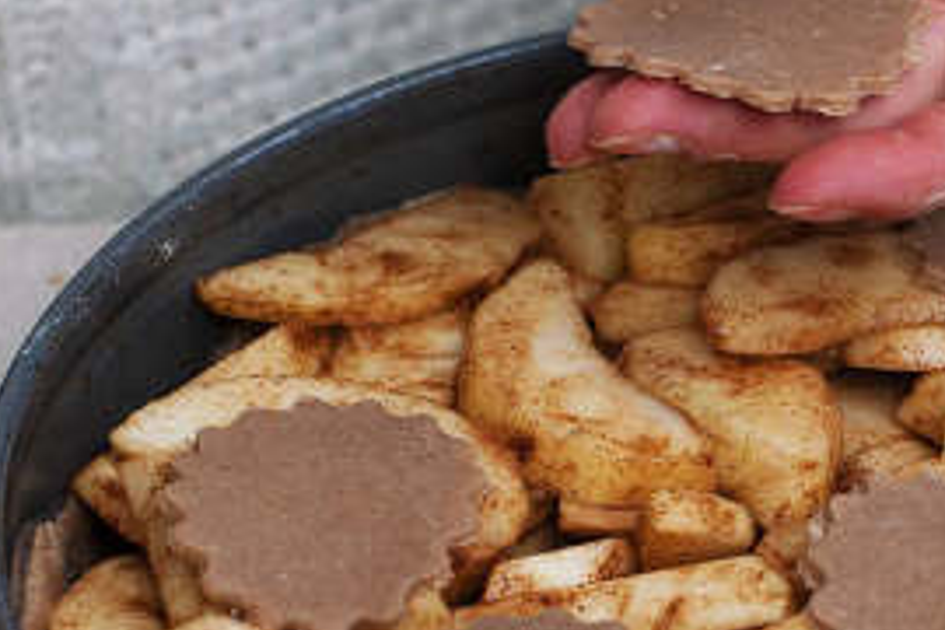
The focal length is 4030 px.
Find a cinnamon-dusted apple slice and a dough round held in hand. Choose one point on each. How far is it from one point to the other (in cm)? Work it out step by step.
Cinnamon-dusted apple slice: pixel (383, 264), depth: about 60.0 cm
Dough round held in hand: pixel (761, 33), depth: about 58.6 cm
Offset across the image: about 6.5 cm
Depth offset = 60.0 - 58.6 = 1.4 cm
Straight-line distance = sqrt(offset across the image^2 + depth offset^2) = sqrt(6.5^2 + 1.4^2) = 6.6 cm
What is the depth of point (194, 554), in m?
0.544
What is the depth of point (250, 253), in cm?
60.5
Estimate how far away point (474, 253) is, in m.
0.603
